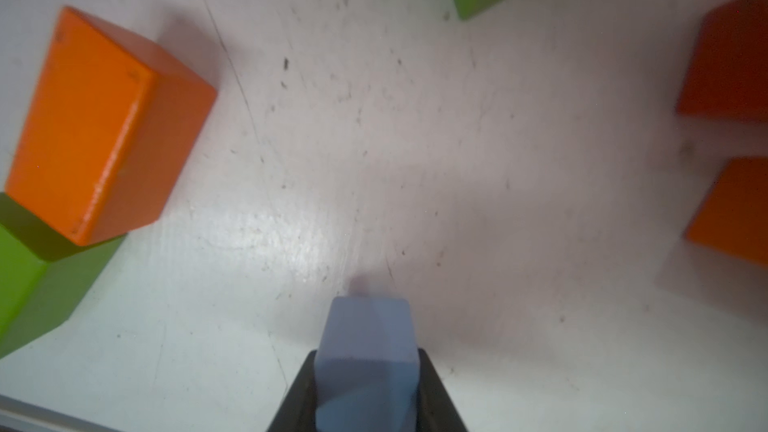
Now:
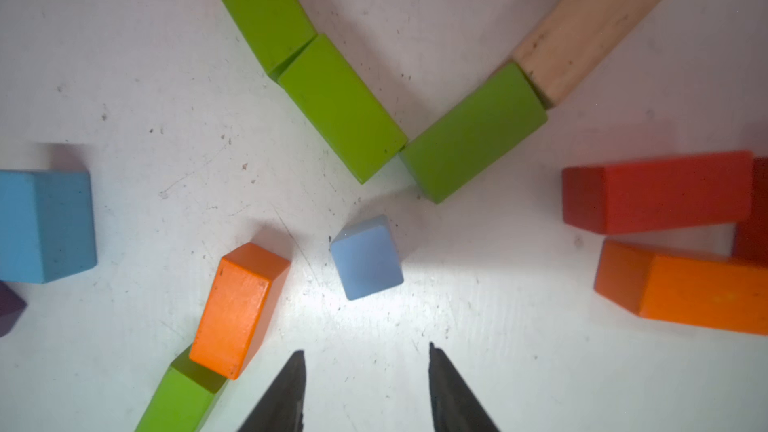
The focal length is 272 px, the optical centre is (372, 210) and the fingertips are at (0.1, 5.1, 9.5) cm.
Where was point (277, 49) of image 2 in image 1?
out of view
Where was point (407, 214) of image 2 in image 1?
[421, 43]
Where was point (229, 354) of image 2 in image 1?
[72, 197]
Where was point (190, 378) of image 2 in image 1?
[1, 223]
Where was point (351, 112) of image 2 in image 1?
out of view
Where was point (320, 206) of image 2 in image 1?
[279, 1]
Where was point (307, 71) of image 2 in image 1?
out of view
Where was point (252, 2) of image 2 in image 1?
out of view
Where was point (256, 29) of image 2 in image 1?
out of view
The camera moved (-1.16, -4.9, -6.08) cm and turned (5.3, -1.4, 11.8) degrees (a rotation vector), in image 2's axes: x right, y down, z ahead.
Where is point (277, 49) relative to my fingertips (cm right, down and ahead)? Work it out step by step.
In image 1: out of view, so can't triangulate
Depth ≈ 12.4 cm
Right of the camera ≈ -4.3 cm
Down from the camera ≈ -6.8 cm
From the fingertips = (right, down, depth) - fingertips = (-4.3, -6.8, 12.4) - (0.1, 5.1, 9.5) = (-4.4, -11.9, 2.9) cm
Between the fingers? no
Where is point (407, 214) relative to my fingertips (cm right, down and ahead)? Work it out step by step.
In image 1: (421, 43)
Lens distortion: small
With the camera's turn undone = (421, 43) rotated by (-5.3, 1.4, -11.8) degrees = (394, 69)
Parallax in y = 69 - 214 = -145 px
Pixels from centre = 69 - 210 = -141 px
Depth = (focal length × move down - pixels from centre × move ahead) / parallax = (272 × (-4.9) - (-141) × (-6.08)) / (-145) = (-1332.8 - 857.28) / (-145) = -2190.08 / (-145) = 15.1 cm
Right of the camera = (x - centre x) × depth / focal length = (407 - 372) × 15.1 / 272 = 1.9 cm
Down from the camera = (y - centre y) × depth / focal length = (214 - 210) × 15.1 / 272 = 0.2 cm
From the fingertips = (right, down, depth) - fingertips = (1.9, 0.2, 15.1) - (0.1, 5.1, 9.5) = (1.8, -4.9, 5.6) cm
Between the fingers? no
